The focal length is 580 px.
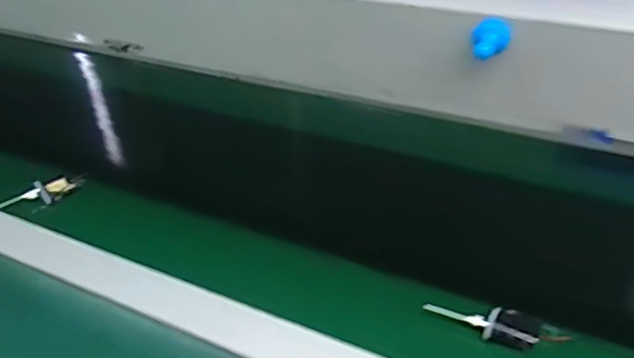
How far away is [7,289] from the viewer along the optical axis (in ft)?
1.825

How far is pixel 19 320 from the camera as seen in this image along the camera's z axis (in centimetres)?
55.3

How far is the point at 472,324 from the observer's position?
1.746ft

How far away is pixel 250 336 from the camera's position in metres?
0.575

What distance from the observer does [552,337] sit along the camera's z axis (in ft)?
1.720

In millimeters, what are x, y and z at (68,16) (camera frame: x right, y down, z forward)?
(-508, -331, 1153)

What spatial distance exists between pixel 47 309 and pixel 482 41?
47.5cm

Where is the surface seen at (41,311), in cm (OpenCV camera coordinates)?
(-27.2, 13.1, 55.6)

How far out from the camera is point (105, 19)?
4.121 feet

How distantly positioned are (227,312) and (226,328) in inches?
0.60

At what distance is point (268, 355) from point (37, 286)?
9.40 inches

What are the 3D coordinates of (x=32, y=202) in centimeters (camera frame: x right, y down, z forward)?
(-35.7, 3.0, 70.6)

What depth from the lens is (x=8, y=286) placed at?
556mm

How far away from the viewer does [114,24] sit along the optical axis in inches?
48.90

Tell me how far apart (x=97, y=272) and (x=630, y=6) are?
1.723 feet

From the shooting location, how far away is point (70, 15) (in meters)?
1.158
